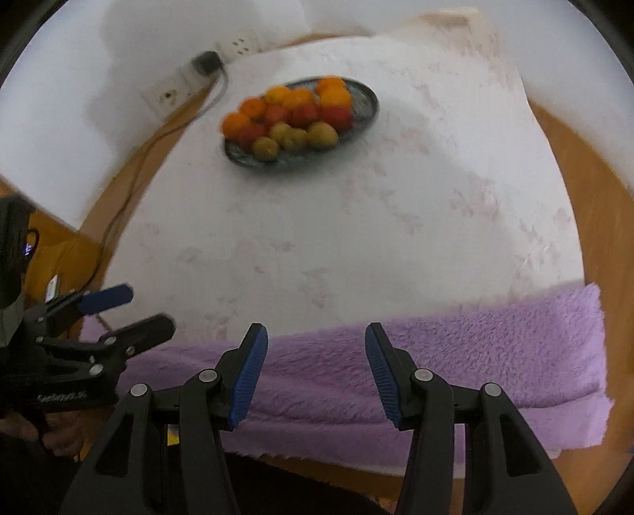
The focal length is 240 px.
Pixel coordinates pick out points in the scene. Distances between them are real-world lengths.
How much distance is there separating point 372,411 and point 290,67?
1.537 ft

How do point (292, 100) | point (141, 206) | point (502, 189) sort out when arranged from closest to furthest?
point (502, 189)
point (292, 100)
point (141, 206)

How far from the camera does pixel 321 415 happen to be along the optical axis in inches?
4.79

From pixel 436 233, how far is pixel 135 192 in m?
0.420

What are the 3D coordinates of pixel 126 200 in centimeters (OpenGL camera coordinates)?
(-31.6, 10.8, -30.6)

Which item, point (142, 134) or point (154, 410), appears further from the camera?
point (142, 134)

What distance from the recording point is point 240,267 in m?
0.195

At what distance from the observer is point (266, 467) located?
0.421 feet

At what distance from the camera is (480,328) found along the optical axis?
124mm

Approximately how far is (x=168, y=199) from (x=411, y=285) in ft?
0.949

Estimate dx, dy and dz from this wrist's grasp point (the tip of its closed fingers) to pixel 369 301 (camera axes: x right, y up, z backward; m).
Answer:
(0.034, 0.013, -0.030)

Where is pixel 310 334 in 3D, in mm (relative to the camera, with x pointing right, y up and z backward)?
(-4, -46, -158)

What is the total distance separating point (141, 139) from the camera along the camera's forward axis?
1.215 feet

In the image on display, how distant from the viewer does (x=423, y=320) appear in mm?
139

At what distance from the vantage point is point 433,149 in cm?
19.0

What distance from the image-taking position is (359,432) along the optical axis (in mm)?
110

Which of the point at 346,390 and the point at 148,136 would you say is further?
the point at 148,136

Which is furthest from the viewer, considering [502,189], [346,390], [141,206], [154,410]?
[141,206]

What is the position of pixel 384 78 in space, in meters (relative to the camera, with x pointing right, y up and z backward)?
(0.093, 0.256, -0.252)

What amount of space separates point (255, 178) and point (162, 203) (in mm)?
143

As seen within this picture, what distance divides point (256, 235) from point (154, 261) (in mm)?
134

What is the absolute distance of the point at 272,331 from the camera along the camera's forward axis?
0.169 meters

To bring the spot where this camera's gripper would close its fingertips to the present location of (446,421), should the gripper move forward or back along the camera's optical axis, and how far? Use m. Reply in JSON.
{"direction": "back", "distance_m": 0.078}

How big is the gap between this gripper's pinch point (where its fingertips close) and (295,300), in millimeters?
47

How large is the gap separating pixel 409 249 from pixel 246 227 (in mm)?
136

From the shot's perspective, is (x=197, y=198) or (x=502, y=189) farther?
(x=197, y=198)

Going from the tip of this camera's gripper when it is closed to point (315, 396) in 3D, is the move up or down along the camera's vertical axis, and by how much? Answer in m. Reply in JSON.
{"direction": "down", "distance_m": 0.041}
